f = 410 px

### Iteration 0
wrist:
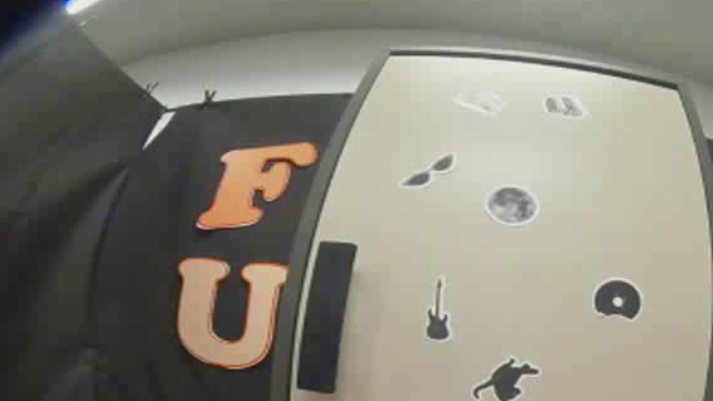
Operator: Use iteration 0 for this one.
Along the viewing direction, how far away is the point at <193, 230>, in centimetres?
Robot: approximately 93.5 centimetres

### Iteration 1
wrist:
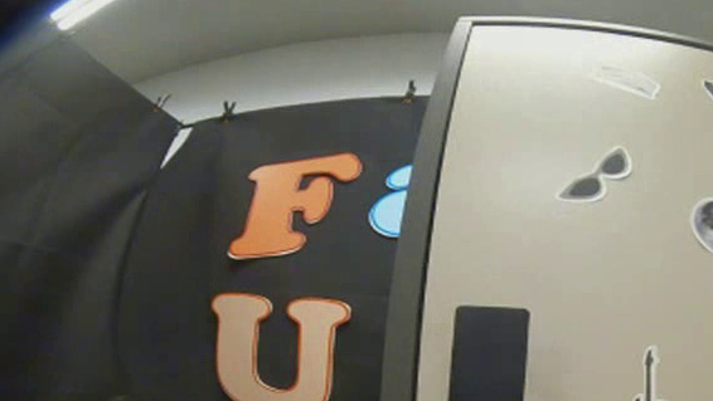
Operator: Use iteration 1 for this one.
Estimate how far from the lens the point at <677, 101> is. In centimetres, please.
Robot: approximately 22.7 centimetres
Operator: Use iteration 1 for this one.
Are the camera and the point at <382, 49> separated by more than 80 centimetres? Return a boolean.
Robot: true
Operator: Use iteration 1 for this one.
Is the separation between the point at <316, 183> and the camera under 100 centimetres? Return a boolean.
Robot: true
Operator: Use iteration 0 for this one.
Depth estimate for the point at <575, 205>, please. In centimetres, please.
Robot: approximately 32.0 centimetres
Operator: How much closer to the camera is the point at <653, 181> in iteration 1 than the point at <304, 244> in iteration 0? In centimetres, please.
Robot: 17.7 centimetres
